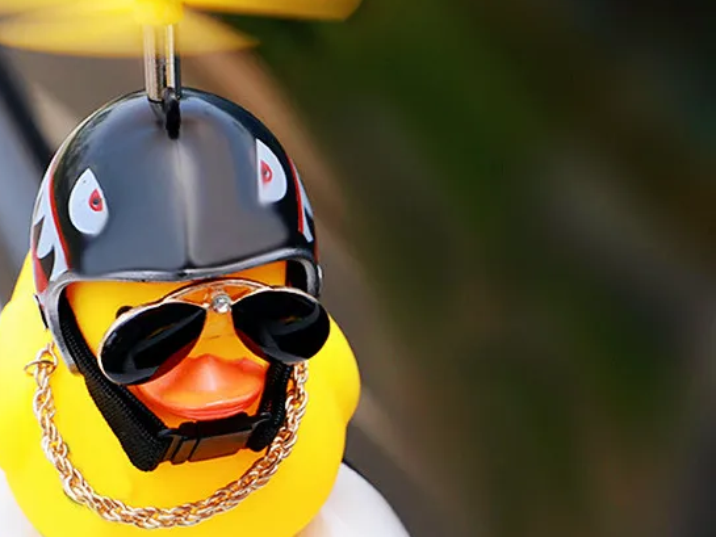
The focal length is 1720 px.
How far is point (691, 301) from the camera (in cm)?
41.0
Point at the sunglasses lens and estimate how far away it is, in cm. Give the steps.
Position in the image: (151, 342)
Edge pixels: (103, 370), (204, 310)
Apparent span = √((204 - 103)² + (370 - 310)²) = 117 px
True span ≈ 2.2 cm
Depth = focal length × true span / apparent span = 1720 × 2.2 / 117 = 32.3 cm
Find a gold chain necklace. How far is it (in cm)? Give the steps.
Position in the image: (178, 511)
Edge pixels: (46, 453), (277, 466)
Apparent span = √((277 - 46)² + (466 - 453)²) = 231 px
True span ≈ 4.7 cm
Depth = focal length × true span / apparent span = 1720 × 4.7 / 231 = 35.0 cm
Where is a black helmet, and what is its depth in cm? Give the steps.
Position in the image: (167, 236)
Edge pixels: (167, 460), (183, 89)
Apparent span = √((183 - 167)² + (460 - 89)²) = 371 px
True span ≈ 7.0 cm
Depth = focal length × true span / apparent span = 1720 × 7.0 / 371 = 32.5 cm
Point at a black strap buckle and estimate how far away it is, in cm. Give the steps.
Position in the image: (212, 437)
Edge pixels: (166, 451), (269, 422)
Apparent span = √((269 - 166)² + (451 - 422)²) = 107 px
True span ≈ 2.1 cm
Depth = focal length × true span / apparent span = 1720 × 2.1 / 107 = 33.8 cm
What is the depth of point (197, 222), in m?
0.318
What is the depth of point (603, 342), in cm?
44.3
